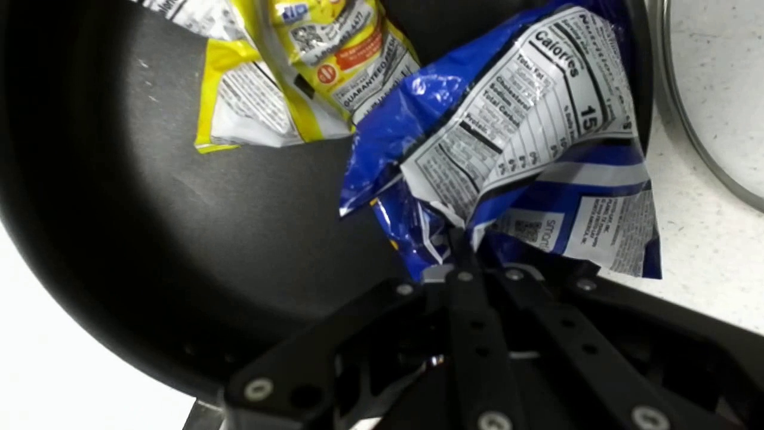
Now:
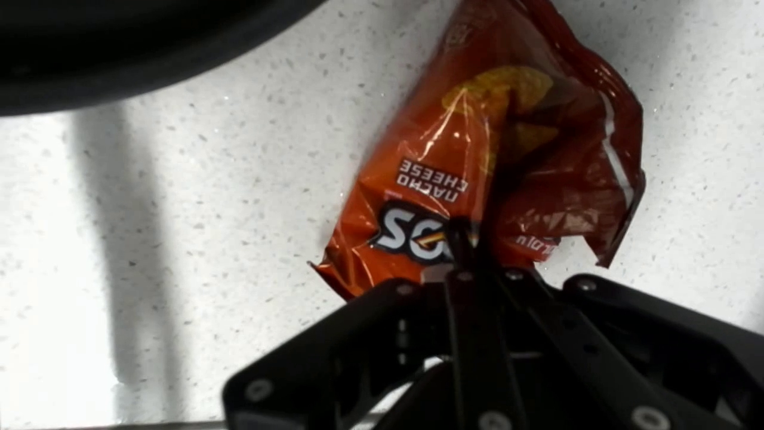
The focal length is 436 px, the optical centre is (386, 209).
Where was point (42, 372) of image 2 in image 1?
out of view
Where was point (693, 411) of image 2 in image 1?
on the gripper
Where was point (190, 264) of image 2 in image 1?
out of view
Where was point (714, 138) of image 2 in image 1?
out of view
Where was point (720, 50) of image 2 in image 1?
out of view
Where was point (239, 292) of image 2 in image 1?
out of view
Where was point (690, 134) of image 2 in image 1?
out of view
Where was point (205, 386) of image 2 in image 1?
out of view
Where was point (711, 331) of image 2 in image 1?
on the gripper
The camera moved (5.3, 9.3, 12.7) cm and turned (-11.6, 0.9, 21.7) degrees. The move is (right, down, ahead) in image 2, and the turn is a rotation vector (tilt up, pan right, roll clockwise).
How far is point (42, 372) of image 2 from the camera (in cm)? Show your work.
In image 1: out of view, so can't triangulate
Depth by eye: about 18.8 cm
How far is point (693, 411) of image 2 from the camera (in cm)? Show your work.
In image 1: it moves with the camera, so can't triangulate
Depth by eye: about 7.4 cm
